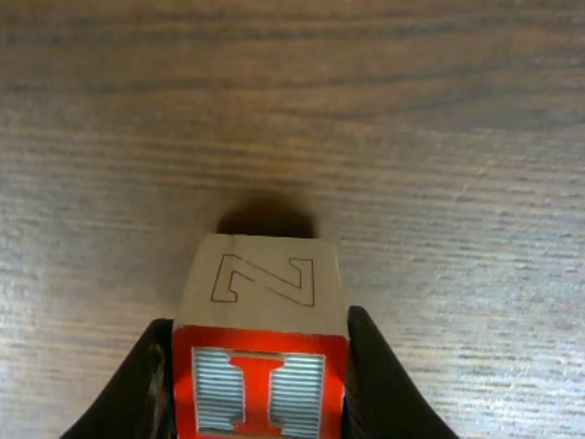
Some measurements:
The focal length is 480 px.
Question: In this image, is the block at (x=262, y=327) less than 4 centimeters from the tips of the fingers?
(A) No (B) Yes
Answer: (B) Yes

